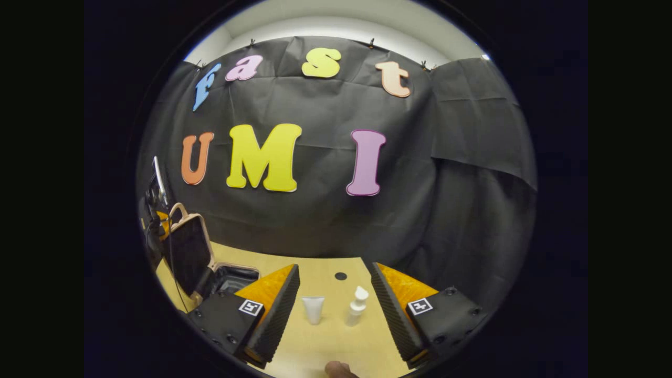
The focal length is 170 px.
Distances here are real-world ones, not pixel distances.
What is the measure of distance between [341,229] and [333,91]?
29.44 inches

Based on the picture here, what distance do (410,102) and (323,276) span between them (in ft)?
3.48

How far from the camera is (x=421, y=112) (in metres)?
0.73

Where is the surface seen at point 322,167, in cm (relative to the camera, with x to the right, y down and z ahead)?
(-5.8, -17.8, 71.5)

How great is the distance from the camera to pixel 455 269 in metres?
0.71

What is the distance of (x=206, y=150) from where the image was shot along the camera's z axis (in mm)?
607

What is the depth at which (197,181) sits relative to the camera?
637mm

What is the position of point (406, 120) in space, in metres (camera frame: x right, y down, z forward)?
(0.342, -0.465, 0.700)

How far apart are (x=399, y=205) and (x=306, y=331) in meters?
0.77

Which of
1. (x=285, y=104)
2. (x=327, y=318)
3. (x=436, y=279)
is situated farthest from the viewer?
(x=436, y=279)

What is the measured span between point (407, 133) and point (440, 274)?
0.90m

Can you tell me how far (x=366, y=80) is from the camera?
2.047ft

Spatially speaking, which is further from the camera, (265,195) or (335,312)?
(265,195)

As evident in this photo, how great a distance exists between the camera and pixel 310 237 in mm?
803

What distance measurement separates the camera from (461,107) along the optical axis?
1.877 ft

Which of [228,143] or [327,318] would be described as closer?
[327,318]

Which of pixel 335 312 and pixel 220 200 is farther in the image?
pixel 220 200

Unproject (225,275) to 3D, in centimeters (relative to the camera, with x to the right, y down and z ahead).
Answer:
(-43.8, 31.9, 52.0)

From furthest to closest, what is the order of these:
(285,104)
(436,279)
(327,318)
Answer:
1. (436,279)
2. (285,104)
3. (327,318)

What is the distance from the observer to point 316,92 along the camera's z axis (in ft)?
2.02

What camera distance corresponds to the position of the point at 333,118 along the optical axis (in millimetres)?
665

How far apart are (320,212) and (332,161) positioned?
262 mm

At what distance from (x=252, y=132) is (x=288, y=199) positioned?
37.7 cm
